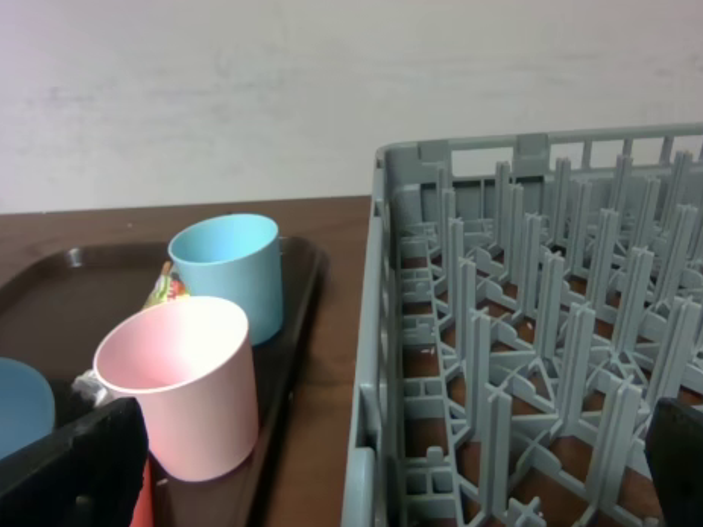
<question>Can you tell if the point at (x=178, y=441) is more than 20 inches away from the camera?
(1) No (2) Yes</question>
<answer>(1) No</answer>
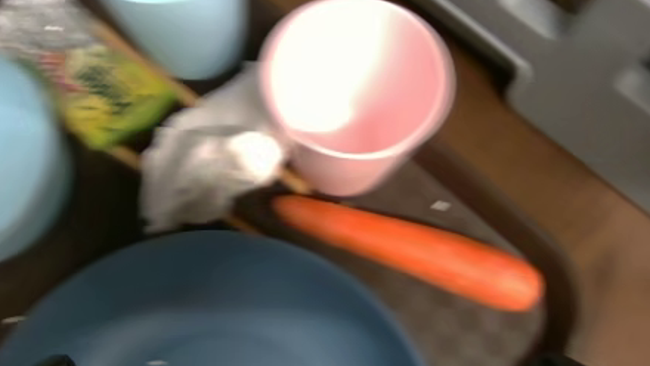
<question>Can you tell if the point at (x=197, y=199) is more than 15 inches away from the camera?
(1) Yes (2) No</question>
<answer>(2) No</answer>
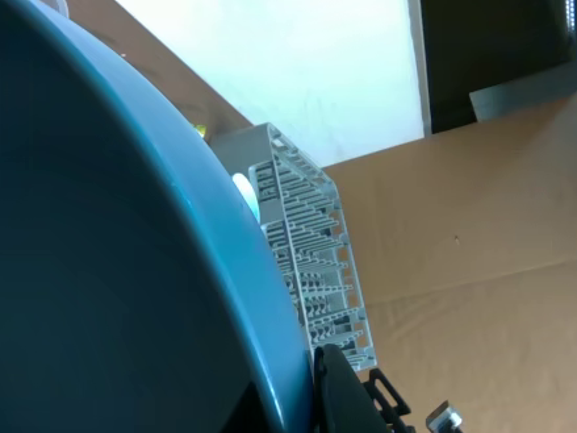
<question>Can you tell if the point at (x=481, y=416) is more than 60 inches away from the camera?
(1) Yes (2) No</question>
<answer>(2) No</answer>
